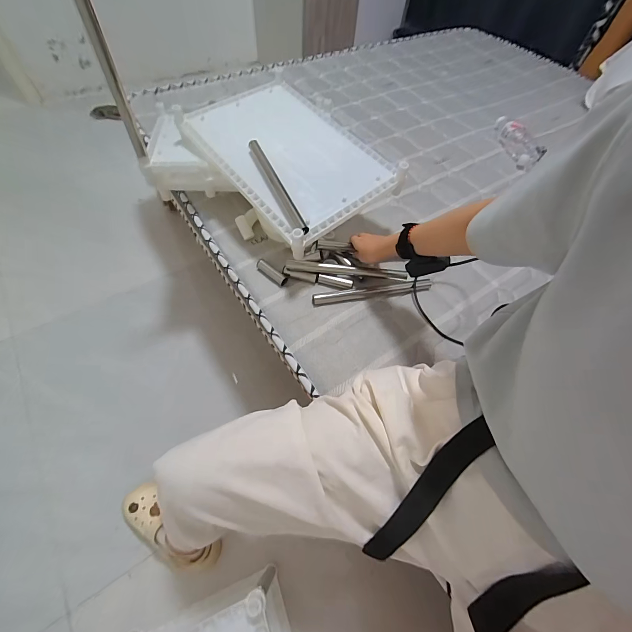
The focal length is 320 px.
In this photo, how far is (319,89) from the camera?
3.888 feet

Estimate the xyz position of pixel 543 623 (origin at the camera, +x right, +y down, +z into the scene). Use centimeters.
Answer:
(21.6, 29.3, 30.0)

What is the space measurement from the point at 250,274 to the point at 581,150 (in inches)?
22.65

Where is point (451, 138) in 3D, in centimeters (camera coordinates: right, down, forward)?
(44.2, -58.2, 103.2)

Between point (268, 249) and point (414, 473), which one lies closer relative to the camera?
point (414, 473)

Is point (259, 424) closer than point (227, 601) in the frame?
Yes

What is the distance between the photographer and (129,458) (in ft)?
2.768

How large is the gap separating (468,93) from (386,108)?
0.423 metres

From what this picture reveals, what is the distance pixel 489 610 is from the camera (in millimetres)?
327

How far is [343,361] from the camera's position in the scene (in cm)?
57.9

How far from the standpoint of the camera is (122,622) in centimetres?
63.9

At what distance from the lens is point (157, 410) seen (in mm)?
901

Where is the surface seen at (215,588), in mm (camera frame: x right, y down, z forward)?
(-216, 583, 675)

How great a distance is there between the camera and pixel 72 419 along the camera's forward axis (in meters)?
0.886

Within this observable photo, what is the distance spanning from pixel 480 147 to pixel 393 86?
0.473 m

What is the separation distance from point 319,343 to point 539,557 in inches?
15.83

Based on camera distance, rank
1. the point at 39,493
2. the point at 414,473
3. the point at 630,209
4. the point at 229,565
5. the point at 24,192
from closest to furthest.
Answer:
the point at 630,209 < the point at 414,473 < the point at 229,565 < the point at 39,493 < the point at 24,192

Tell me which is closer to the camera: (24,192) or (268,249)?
(268,249)

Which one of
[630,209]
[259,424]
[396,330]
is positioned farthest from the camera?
[396,330]

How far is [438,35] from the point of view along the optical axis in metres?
1.600

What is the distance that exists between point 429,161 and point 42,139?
1.604m

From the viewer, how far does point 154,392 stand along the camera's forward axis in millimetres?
921

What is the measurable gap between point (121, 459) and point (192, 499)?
0.581 m
